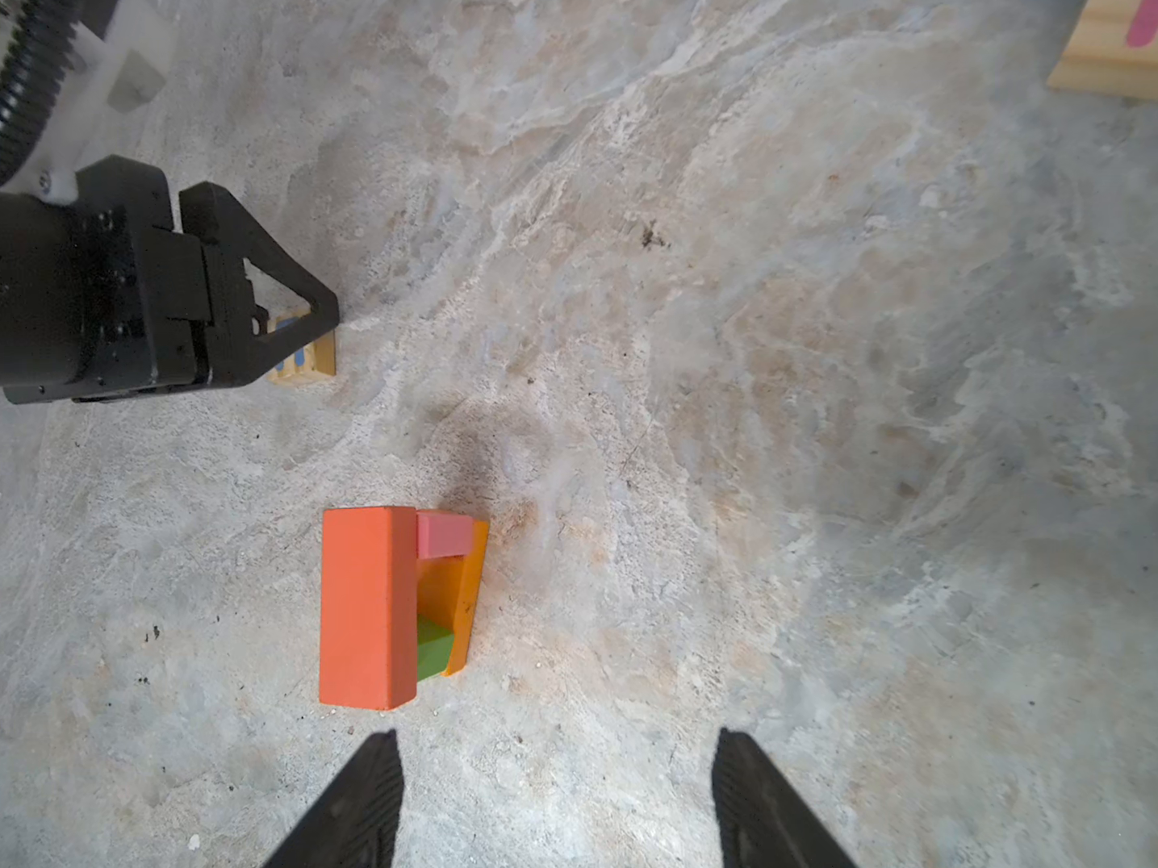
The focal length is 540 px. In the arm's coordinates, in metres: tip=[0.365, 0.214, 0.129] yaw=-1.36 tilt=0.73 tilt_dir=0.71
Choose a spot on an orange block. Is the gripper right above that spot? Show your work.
Orange block: at (369, 536)
Going straight down, the gripper lands at: (672, 651)
Error right in the image ≈ -0.085 m
Error up in the image ≈ 0.039 m
Image right, in the arm's axes = (cos(yaw), sin(yaw)) = (cos(-1.36), sin(-1.36)) = (0.209, -0.978)
Image up, in the arm's axes = (-sin(yaw), cos(yaw)) = (0.978, 0.209)
Move = error right × image right + error up × image up = -0.085 × (0.209, -0.978) + 0.039 × (0.978, 0.209) = (0.020, 0.091) m
Goal = tip + move = (0.365, 0.214) + (0.020, 0.091) = (0.385, 0.305) m
Distance to move = √(0.020² + 0.091²) = 0.093 m
Lined up (within 0.02 m)? 0.093 ≥ 0.02, so no
